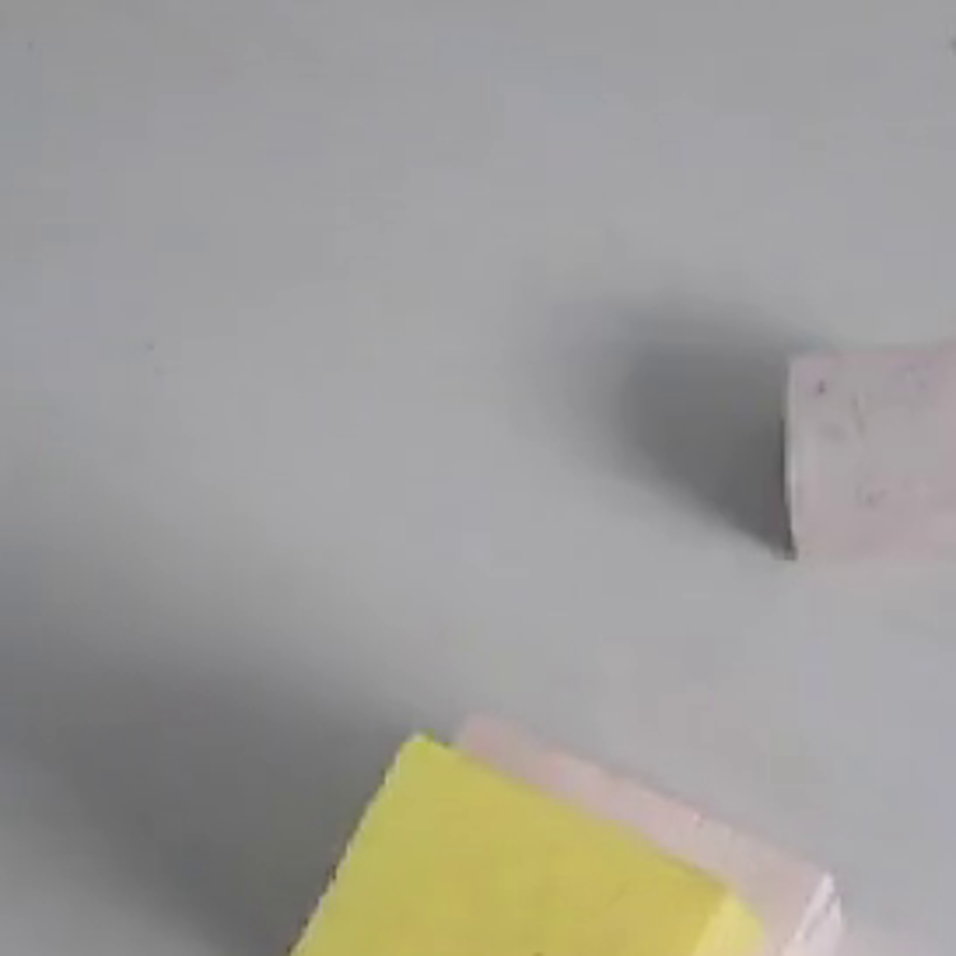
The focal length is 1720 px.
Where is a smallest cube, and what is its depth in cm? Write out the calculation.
Pixel: (884, 414)
Opposite edges: (880, 348), (880, 551)
Size in pixels = 551 - 348 = 203 px
Actual size ~ 4.6 cm
Distance from the camera = focal length * actual size / size in pixels = 1720 * 4.6 / 203 = 39.0 cm
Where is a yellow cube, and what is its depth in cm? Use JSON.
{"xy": [485, 915], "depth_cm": 28.1}
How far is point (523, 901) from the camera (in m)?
0.280
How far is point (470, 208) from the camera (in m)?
0.476
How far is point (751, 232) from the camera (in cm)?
45.3
